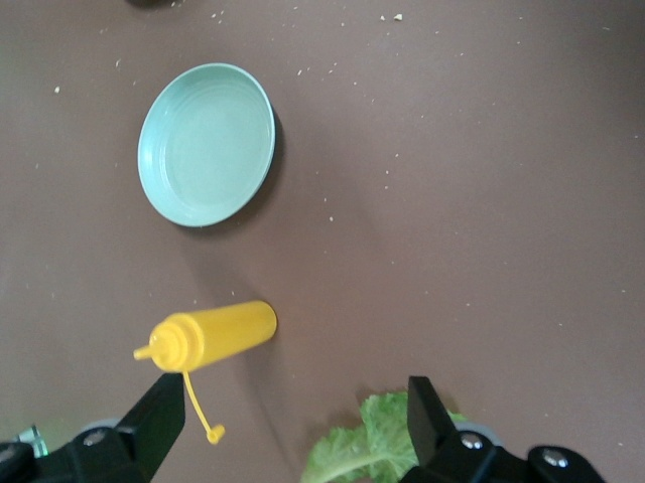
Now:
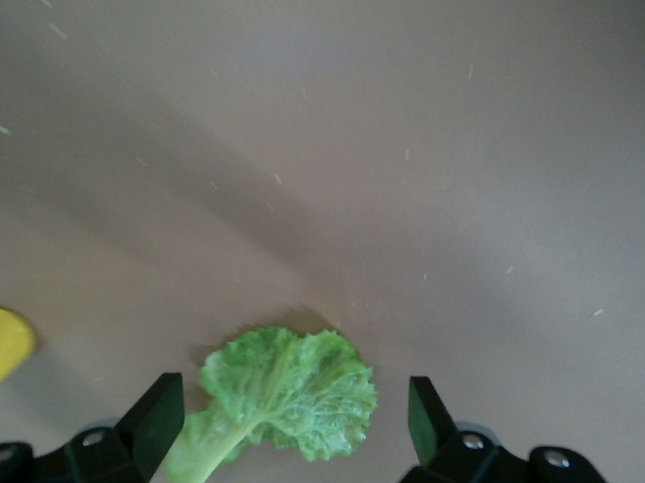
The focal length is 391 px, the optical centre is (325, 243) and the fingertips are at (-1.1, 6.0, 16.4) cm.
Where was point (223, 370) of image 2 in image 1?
[373, 410]
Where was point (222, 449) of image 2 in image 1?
[349, 464]
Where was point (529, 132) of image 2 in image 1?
out of view
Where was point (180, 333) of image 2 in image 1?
[359, 372]
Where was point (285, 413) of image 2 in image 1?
[404, 462]
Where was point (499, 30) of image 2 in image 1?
out of view
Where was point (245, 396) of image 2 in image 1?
[382, 435]
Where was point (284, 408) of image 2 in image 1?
[405, 458]
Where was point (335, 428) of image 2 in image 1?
out of view
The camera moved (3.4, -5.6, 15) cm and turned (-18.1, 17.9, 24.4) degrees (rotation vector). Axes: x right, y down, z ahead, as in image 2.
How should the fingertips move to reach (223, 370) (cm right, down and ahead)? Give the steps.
Match in image 1: (373, 410)
Lens distortion: small
With the camera's turn undone = (373, 410) rotated by (18.1, -17.9, -24.4) degrees = (288, 273)
Disparity in y = 273 - 370 = -97 px
Pixels from centre = 273 - 243 = 30 px
Depth = (focal length * move down - pixels from centre * move ahead) / disparity = (391 * (-5.6) - 30 * 15) / (-97) = (-2189.6 - 450) / (-97) = -2639.6 / (-97) = 27.2 cm
Right of the camera = (x - centre x) * depth / focal length = (223 - 325) * 27.2 / 391 = -7.1 cm
Down from the camera = (y - centre y) * depth / focal length = (370 - 243) * 27.2 / 391 = 8.8 cm
Offset = (right, down, depth) - fingertips = (-7.1, 8.8, 27.2) - (-1.1, 6.0, 16.4) = (-6.0, 2.8, 10.8) cm
Is that point where the fingertips would close? no
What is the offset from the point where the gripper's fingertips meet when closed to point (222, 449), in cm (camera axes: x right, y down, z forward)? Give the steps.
Match in image 1: (349, 464)
Lens distortion: small
With the camera's turn undone = (349, 464) rotated by (18.1, -17.9, -24.4) degrees = (288, 323)
Disparity in y = 323 - 449 = -126 px
Pixels from centre = 323 - 243 = 80 px
Depth = (focal length * move down - pixels from centre * move ahead) / disparity = (391 * (-5.6) - 80 * 15) / (-126) = (-2189.6 - 1200) / (-126) = -3389.6 / (-126) = 26.9 cm
Right of the camera: about -7.2 cm
Down from the camera: about 14.3 cm
Offset = (right, down, depth) - fingertips = (-7.2, 14.3, 26.9) - (-1.1, 6.0, 16.4) = (-6.1, 8.3, 10.5) cm
Is that point where the fingertips would close? no
